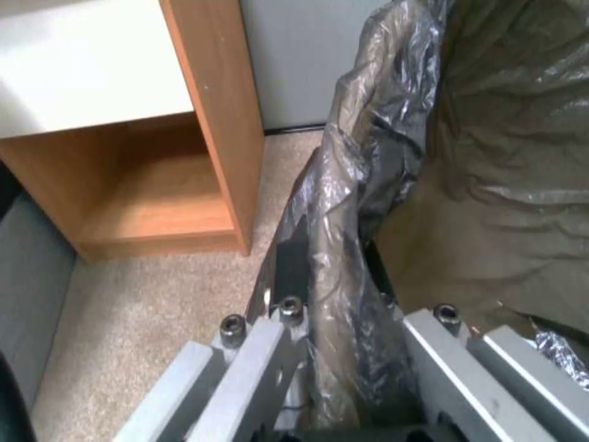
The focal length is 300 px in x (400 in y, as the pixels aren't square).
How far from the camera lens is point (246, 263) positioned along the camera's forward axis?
66.6 centimetres

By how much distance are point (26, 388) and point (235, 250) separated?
0.426 meters

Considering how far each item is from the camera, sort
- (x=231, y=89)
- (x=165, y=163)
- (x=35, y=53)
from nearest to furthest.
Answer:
(x=35, y=53), (x=231, y=89), (x=165, y=163)

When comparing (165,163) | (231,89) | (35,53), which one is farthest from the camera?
(165,163)

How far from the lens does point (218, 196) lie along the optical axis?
691mm

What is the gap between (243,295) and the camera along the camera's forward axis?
0.625 meters

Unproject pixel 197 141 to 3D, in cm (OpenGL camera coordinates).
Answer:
(-25.8, 16.8, -80.9)

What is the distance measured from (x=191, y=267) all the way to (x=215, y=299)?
3.96 inches

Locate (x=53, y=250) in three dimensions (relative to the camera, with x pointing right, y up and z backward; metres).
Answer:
(-0.535, -0.044, -0.660)

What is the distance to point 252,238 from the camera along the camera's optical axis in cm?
69.3

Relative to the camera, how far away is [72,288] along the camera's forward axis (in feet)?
2.283

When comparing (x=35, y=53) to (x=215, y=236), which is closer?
(x=35, y=53)

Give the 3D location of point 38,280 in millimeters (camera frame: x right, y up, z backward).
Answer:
(-522, -87, -608)

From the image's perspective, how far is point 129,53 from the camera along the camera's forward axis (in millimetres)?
416

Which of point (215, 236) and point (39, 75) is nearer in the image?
point (39, 75)

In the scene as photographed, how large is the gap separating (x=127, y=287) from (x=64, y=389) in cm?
18.2

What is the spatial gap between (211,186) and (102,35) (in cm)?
33.8

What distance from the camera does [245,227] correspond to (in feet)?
2.133

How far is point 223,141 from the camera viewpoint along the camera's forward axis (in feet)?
1.765

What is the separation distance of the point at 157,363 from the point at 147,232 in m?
0.215

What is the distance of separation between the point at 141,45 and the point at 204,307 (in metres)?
0.382

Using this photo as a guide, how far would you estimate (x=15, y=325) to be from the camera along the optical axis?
0.537 m

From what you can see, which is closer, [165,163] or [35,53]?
[35,53]
